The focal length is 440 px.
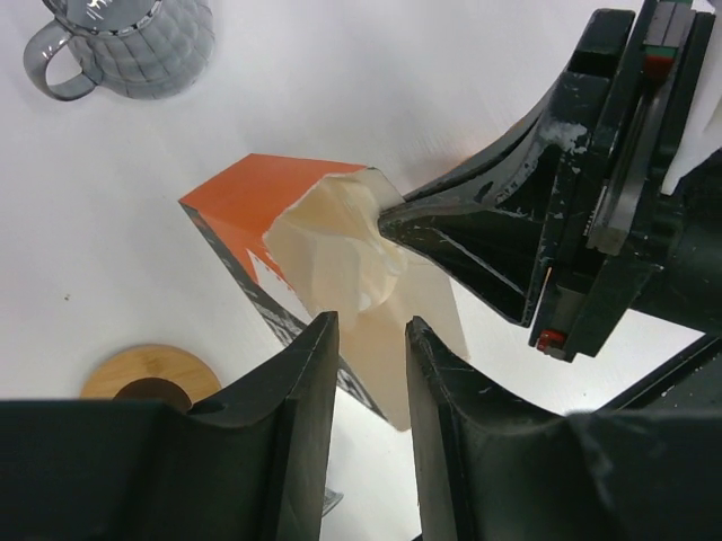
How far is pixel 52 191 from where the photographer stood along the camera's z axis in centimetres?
35.7

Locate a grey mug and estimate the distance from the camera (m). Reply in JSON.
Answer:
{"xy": [129, 34], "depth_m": 0.278}

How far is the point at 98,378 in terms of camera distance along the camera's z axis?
0.37m

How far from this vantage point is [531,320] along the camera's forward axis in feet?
0.55

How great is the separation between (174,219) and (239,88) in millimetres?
125

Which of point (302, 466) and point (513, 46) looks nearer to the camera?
point (302, 466)

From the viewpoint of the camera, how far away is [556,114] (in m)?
0.10

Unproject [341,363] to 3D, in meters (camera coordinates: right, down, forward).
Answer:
(-0.012, 0.042, 0.199)

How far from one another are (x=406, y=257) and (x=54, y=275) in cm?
31.7

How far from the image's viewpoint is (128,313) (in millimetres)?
376

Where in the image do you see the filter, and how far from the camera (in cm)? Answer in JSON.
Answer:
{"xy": [340, 254], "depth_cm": 19.6}

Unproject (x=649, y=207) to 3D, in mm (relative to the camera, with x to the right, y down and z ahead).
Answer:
(58, -13, 90)

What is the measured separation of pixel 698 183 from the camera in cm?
10.8

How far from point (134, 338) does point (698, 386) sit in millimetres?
574

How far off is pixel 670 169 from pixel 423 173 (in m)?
0.32

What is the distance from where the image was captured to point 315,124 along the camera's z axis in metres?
0.39

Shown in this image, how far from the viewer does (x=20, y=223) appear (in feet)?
1.17

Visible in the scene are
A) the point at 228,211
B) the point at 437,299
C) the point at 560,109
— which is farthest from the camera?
the point at 437,299

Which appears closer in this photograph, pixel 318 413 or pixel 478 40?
pixel 318 413
